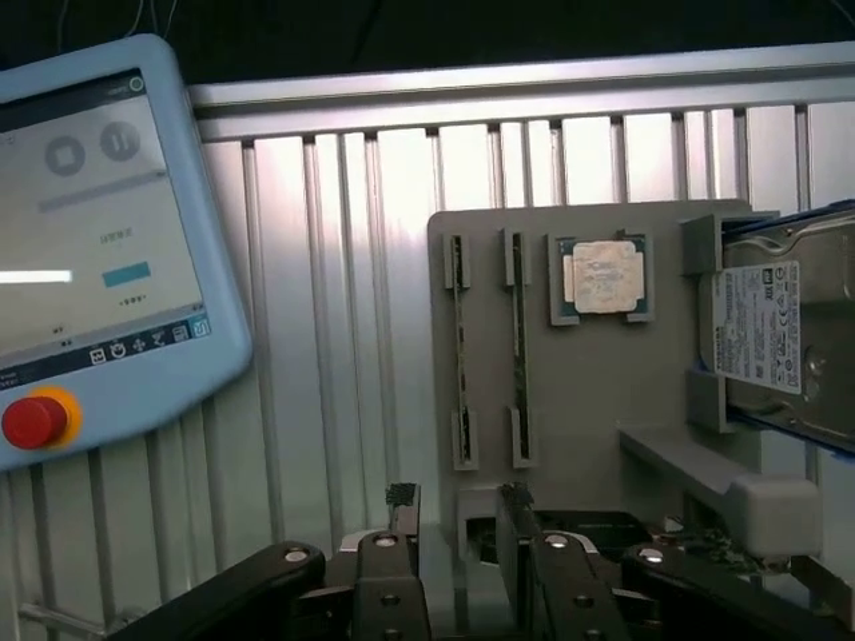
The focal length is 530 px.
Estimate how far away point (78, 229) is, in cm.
31.1
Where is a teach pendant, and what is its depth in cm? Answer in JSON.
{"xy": [95, 255], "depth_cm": 31.1}
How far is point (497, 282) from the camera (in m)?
0.333
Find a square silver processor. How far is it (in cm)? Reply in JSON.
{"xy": [604, 278], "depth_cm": 32.0}
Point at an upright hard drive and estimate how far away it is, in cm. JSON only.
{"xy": [782, 334], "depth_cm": 25.0}
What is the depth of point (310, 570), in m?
0.094
